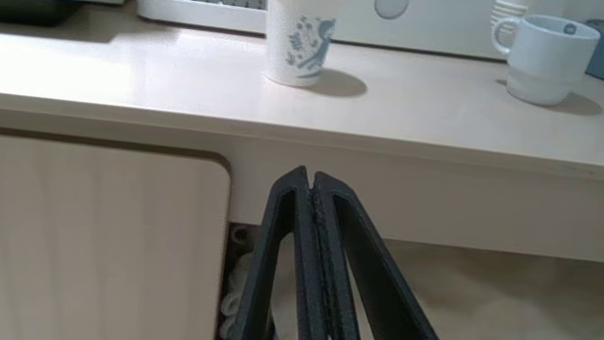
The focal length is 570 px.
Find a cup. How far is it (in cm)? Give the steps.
Pixel: (549, 55)
Endpoints: (495, 46), (585, 70)
Size in the image = √((585 - 495)² + (70 - 46)²) = 93 px
Physical size ≈ 9.1 cm
Distance = focal length · physical size / size in the image = 570 · 9.1 / 93 = 55.8 cm
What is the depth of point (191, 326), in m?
0.580
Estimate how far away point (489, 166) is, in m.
0.480
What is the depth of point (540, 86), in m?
0.568
